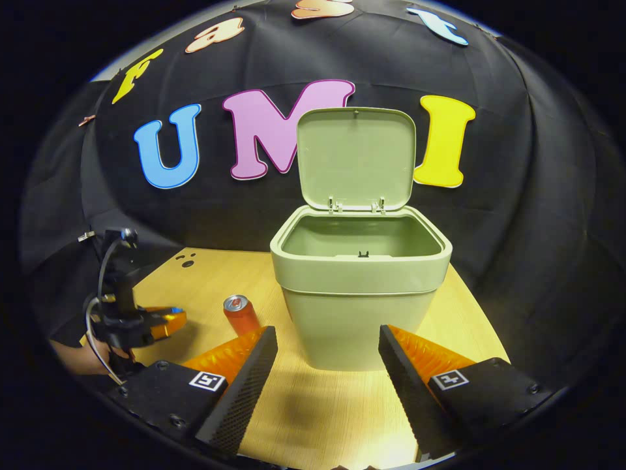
Find how much deeper the spot at pixel (473, 160) is than the bin near (359, 287) in this image.
[A] 12.0 centimeters [B] 22.3 centimeters
Answer:
B
which is deeper the spot at pixel (336, 316) or the spot at pixel (171, 303)
[A] the spot at pixel (336, 316) [B] the spot at pixel (171, 303)
Answer:
B
Seen from the camera, which is farther off, the spot at pixel (321, 393) or the spot at pixel (220, 356)?
[A] the spot at pixel (321, 393) [B] the spot at pixel (220, 356)
Answer:
A
If you measured straight from the spot at pixel (432, 323) to the bin near (359, 287) with a ruler, what would you get?
[A] 15.4 centimeters [B] 23.5 centimeters [C] 36.0 centimeters
Answer:
C
How far is the spot at pixel (307, 380) from me, looking through this camera?
[A] 51.4 centimeters [B] 17.6 centimeters [C] 30.1 centimeters [D] 87.9 centimeters
Answer:
C
How far is the spot at pixel (432, 323) from where the picture was taken?
[A] 39.8 centimeters [B] 21.1 centimeters [C] 75.1 centimeters
Answer:
A
The spot at pixel (336, 316) from the spot at pixel (321, 393), distance?
[A] 21.8 centimeters [B] 14.3 centimeters
Answer:
A
How far from the spot at pixel (171, 303) is the spot at pixel (307, 380)?
[A] 17.9 centimeters [B] 48.5 centimeters [C] 29.4 centimeters [D] 79.9 centimeters
Answer:
B
